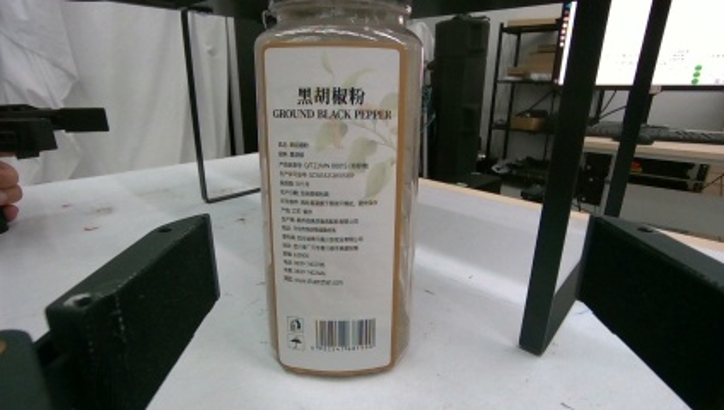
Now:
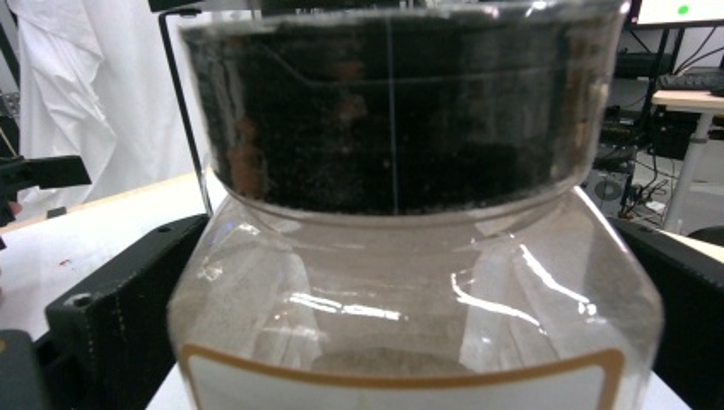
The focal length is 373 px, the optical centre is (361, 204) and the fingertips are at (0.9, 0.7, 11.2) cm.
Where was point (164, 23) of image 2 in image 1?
[186, 18]
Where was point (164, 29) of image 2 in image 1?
[186, 26]
